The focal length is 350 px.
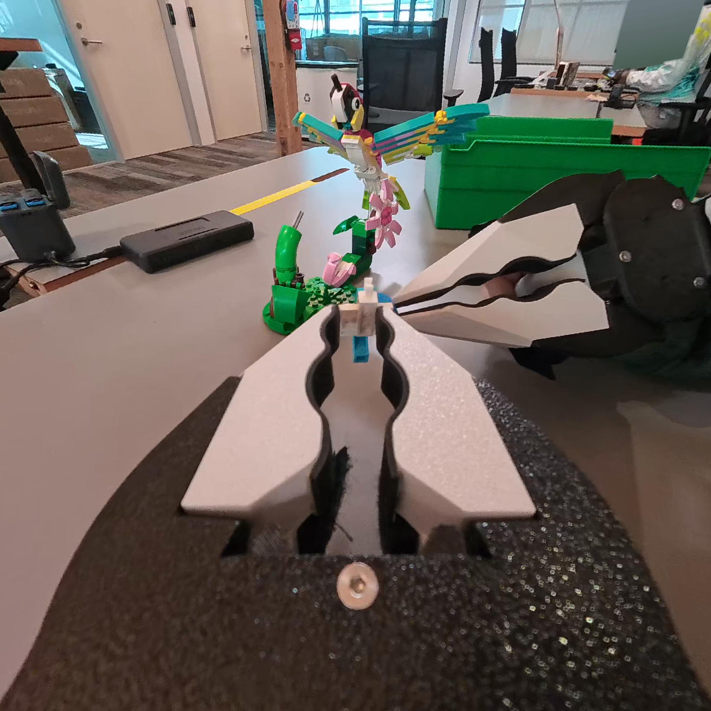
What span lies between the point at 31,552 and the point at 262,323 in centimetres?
18.6

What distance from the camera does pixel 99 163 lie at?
3.354m

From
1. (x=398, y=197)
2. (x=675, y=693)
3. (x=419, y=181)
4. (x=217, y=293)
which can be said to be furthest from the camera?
(x=419, y=181)

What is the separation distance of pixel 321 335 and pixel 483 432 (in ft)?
0.190

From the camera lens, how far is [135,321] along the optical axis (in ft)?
0.935

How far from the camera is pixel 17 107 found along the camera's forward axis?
2.671 m

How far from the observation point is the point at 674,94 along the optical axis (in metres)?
2.225

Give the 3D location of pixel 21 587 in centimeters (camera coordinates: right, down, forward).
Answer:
(-13.8, 9.5, 14.6)

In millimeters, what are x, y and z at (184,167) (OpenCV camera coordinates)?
(-1641, -1816, 3281)

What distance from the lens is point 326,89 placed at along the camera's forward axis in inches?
152.01

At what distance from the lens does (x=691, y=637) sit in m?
0.138

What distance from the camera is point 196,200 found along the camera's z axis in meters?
0.511

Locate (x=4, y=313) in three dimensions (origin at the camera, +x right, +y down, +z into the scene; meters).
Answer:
(-0.294, -0.035, 0.288)

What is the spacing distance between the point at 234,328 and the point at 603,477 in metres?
0.264

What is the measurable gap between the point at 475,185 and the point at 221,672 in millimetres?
460

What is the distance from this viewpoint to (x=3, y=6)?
2.440 m

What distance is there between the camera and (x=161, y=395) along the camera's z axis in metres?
0.226

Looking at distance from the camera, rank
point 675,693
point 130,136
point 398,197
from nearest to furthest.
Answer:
1. point 675,693
2. point 398,197
3. point 130,136

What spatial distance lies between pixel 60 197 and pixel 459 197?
1.389 feet

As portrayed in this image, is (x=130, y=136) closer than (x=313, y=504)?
No

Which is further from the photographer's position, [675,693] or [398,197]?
[398,197]

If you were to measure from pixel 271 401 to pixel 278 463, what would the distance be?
0.063 feet

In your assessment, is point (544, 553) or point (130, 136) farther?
point (130, 136)
